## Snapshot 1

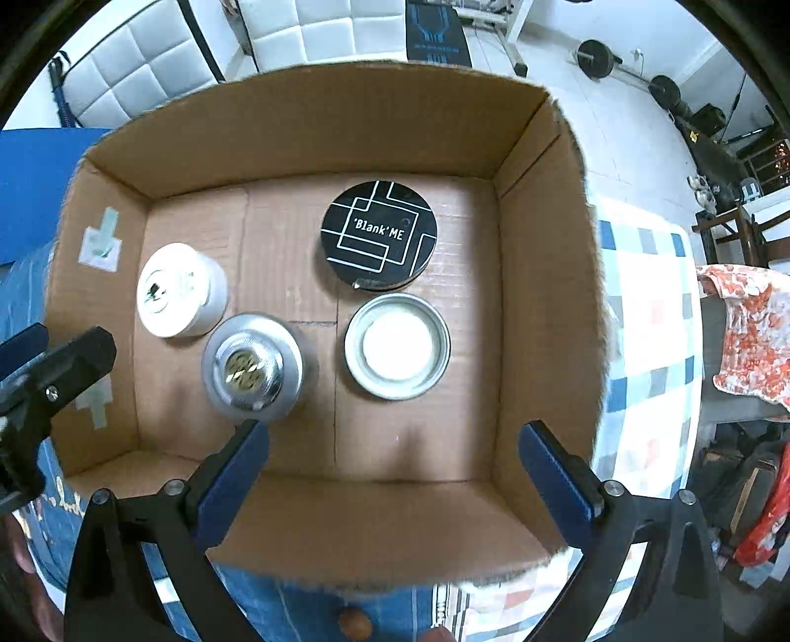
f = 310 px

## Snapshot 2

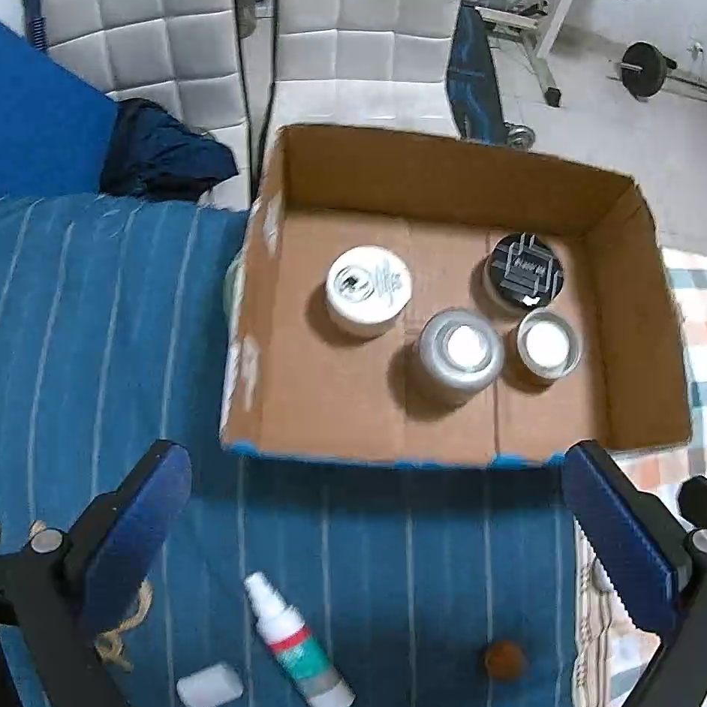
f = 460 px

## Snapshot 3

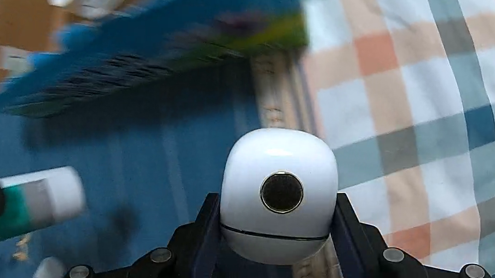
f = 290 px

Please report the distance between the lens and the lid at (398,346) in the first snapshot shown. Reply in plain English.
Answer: About 182 millimetres.
